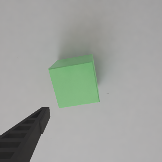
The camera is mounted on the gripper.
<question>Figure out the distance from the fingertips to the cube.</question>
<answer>Roughly 6.4 cm</answer>
